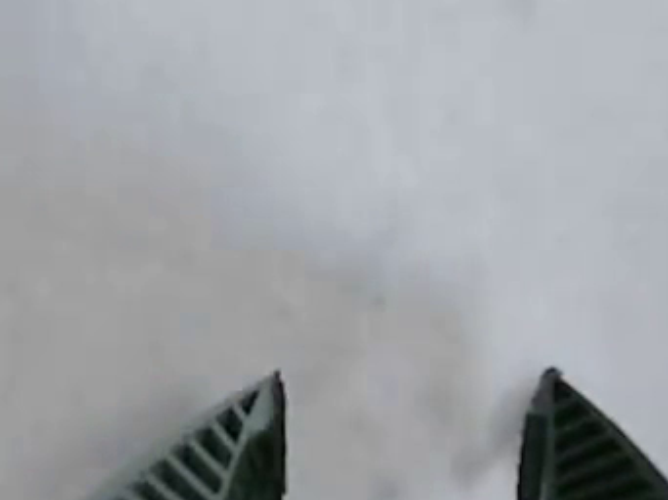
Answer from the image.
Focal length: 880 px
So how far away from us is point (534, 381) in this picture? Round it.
14 cm, roughly.
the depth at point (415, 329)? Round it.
The camera is 14 cm from point (415, 329).
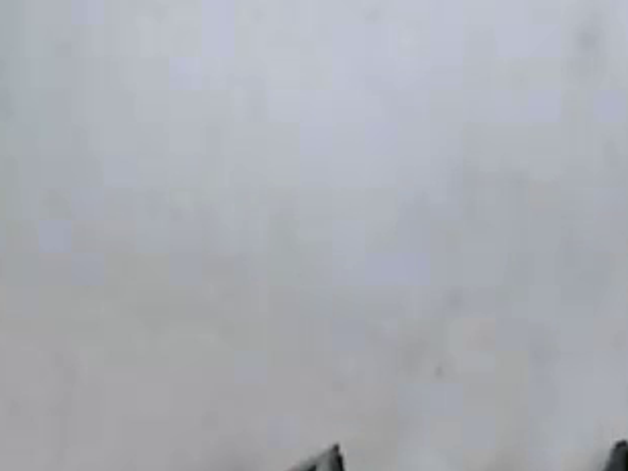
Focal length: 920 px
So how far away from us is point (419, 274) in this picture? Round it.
14 cm, roughly.
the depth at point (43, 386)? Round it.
The camera is 14 cm from point (43, 386).
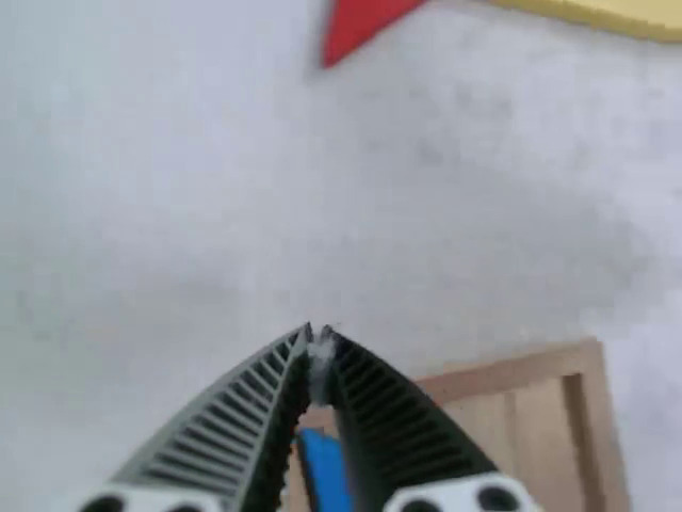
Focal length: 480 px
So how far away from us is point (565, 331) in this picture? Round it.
18 cm, roughly.
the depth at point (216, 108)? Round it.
The camera is 17 cm from point (216, 108).
